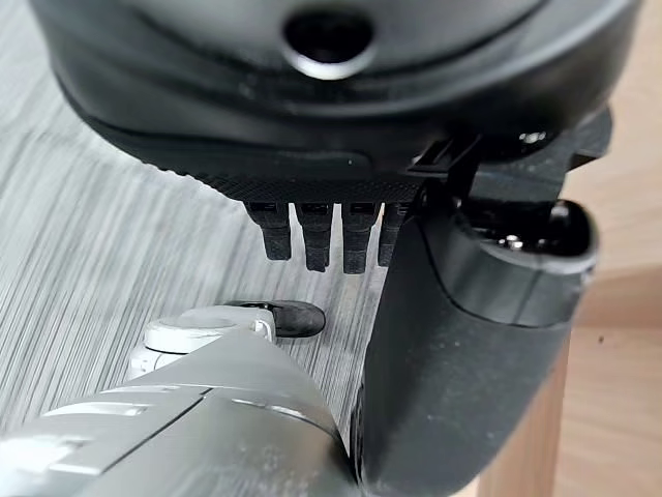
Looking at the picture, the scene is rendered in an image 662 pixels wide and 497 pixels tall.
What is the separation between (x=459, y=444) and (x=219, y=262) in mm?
573

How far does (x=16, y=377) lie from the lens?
463 millimetres

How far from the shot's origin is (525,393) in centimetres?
6.1

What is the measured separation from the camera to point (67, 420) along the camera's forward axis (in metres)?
0.109

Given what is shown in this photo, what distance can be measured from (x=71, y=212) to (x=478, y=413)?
0.670 metres

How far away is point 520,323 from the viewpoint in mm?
54

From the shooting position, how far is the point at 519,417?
0.065 metres

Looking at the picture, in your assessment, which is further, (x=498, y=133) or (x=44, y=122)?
(x=44, y=122)

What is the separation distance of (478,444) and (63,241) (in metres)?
0.662

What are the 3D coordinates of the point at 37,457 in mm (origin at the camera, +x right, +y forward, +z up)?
(-90, 89, -58)

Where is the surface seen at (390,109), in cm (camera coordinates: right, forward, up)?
(0.7, 4.8, 2.3)

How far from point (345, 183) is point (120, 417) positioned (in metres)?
0.113

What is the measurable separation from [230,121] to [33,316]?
25.33 inches

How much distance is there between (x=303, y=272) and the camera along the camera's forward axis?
0.625 m

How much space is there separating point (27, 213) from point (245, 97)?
2.197ft

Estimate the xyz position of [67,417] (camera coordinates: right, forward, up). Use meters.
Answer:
(-0.099, 0.111, -0.056)

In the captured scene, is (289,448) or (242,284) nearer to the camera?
(289,448)

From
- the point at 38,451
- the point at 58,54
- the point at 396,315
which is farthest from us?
the point at 38,451

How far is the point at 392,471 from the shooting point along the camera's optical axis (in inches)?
3.10

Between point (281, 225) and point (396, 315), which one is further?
point (281, 225)

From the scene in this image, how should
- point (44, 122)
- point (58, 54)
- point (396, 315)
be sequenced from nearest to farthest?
point (58, 54), point (396, 315), point (44, 122)

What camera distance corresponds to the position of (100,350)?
1.653ft

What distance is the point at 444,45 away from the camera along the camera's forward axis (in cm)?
4.2
